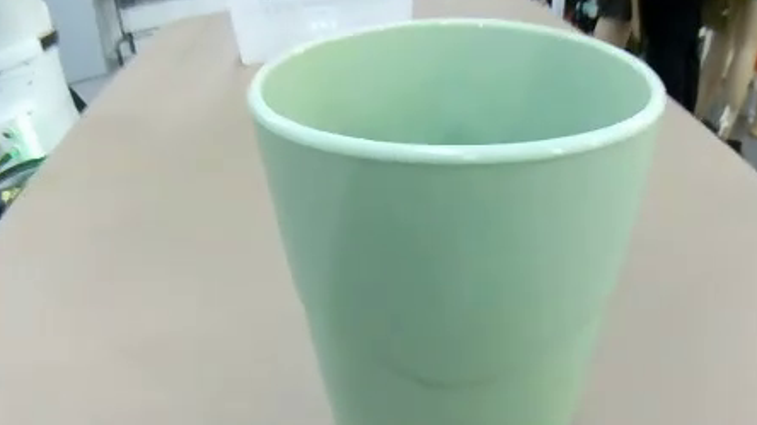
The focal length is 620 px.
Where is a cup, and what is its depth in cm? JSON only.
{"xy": [452, 284], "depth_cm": 11.1}
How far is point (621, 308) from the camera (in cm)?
30.8
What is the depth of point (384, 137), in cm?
16.4
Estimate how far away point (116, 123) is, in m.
0.543
